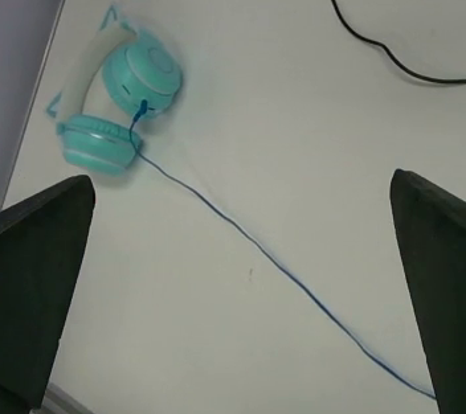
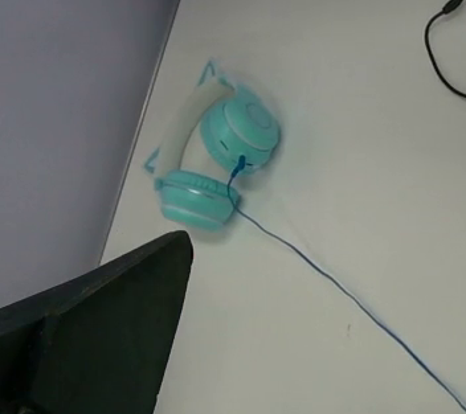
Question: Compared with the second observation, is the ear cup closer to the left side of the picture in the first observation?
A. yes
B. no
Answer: A

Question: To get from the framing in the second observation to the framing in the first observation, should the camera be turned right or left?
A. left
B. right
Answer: B

